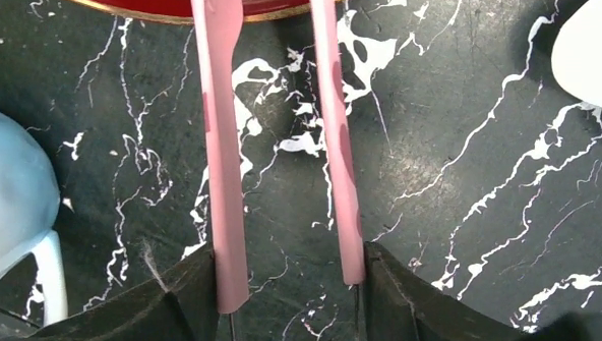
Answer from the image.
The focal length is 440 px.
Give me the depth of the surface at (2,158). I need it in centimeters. Roughly 19.6 cm from the viewpoint.
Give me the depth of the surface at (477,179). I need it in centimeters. Roughly 20.8 cm from the viewpoint.
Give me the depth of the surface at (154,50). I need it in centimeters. Roughly 20.2 cm from the viewpoint.
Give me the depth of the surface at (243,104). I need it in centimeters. Roughly 20.7 cm from the viewpoint.
